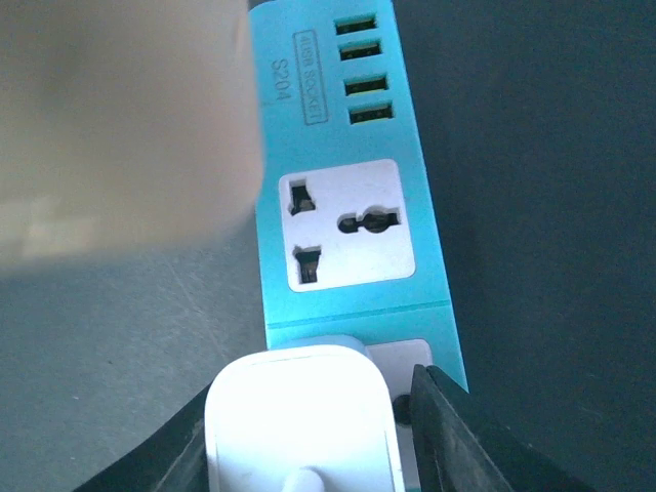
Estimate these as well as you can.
depth at the free universal socket located at (343, 226):
0.105 m.
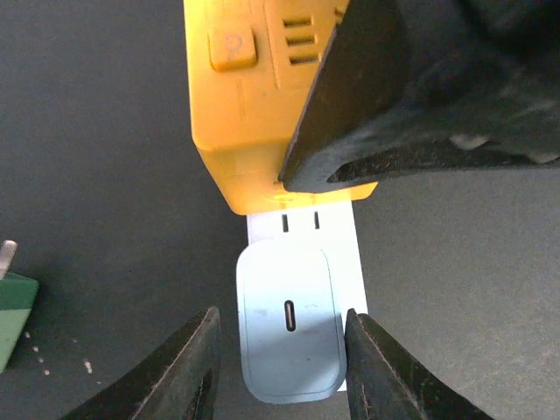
depth at point (212, 390):
0.088 m.
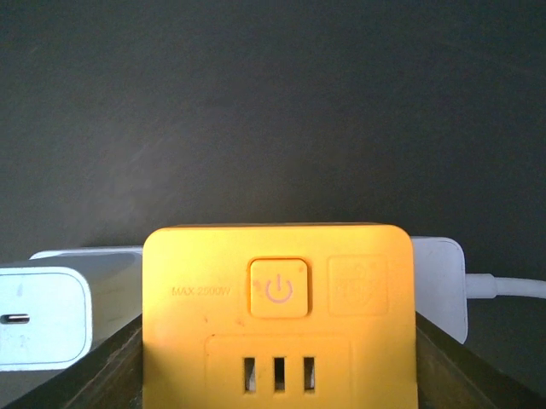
depth at the white lead located at (508, 287):
0.141 m.
